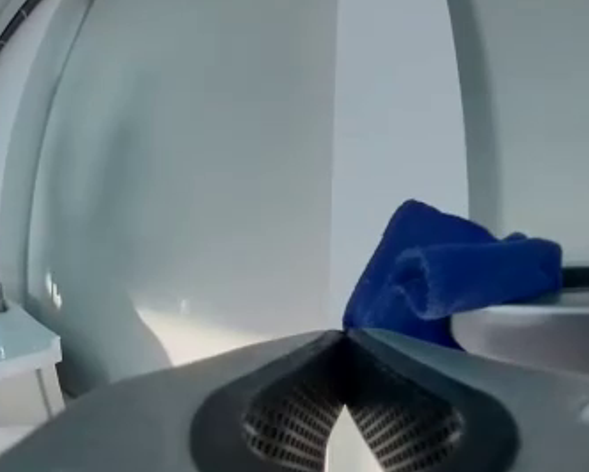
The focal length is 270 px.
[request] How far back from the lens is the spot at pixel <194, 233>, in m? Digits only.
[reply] 0.640
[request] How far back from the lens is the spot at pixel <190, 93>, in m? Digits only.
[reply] 0.668
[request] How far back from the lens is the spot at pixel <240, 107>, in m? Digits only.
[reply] 0.605
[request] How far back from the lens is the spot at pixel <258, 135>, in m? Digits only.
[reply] 0.583
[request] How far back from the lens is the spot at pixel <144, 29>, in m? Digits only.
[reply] 0.791
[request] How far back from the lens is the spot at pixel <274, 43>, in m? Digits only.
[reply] 0.580
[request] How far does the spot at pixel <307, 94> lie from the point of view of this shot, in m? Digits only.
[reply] 0.541
